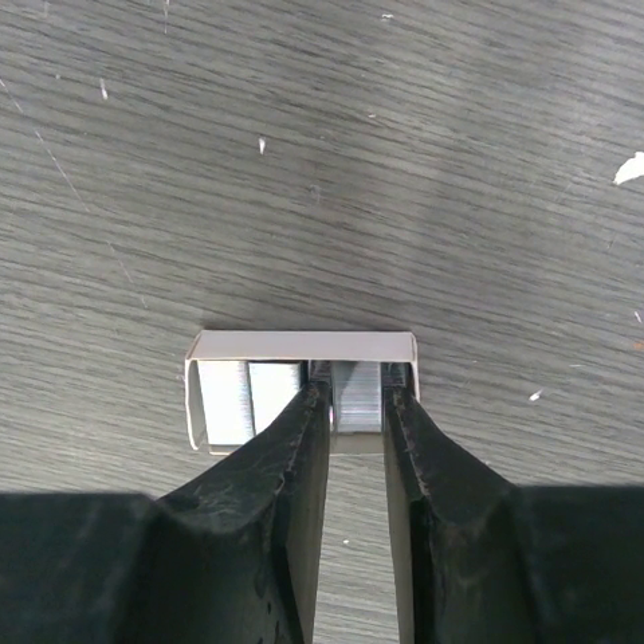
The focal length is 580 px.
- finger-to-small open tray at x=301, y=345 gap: 20 mm
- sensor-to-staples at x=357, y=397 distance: 150 mm
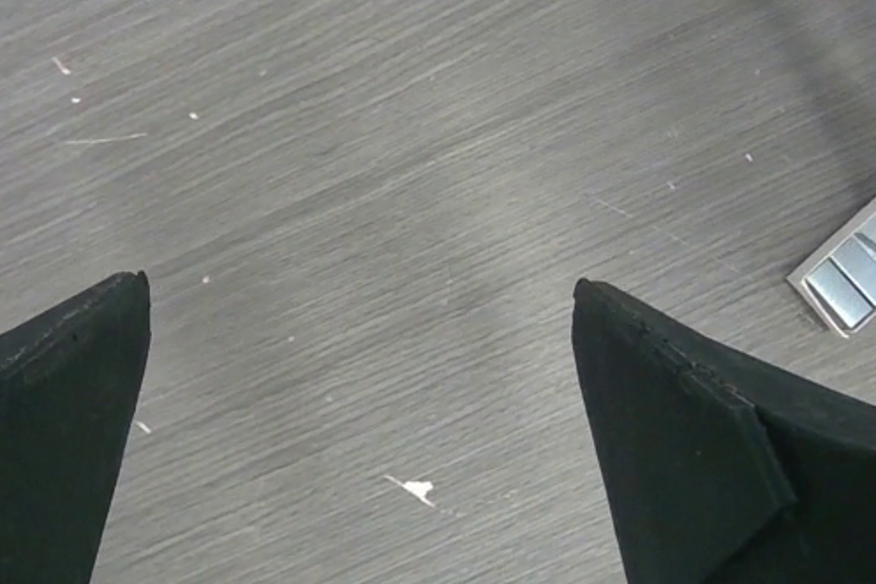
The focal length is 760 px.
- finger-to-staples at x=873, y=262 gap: 257 mm
